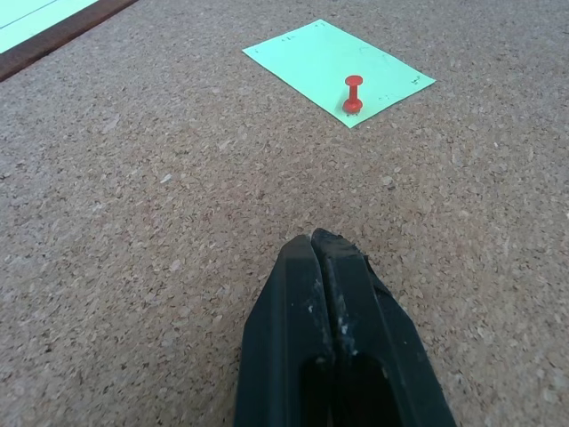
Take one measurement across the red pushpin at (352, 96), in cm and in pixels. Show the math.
Actual span ≈ 1.5 cm
Edges: (352, 75), (352, 114)
Span in pixels = 114 - 75 = 39 px
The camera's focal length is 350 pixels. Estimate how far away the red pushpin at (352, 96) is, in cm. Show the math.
Distance from the camera = focal length · actual span / span in pixels = 350 · 1.5 / 39 = 13.5 cm
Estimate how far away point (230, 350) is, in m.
0.09
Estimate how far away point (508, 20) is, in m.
0.19
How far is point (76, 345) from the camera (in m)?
0.09
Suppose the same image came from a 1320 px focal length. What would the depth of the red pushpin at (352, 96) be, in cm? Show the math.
Distance from the camera = focal length · actual span / span in pixels = 1320 · 1.5 / 39 = 50.8 cm
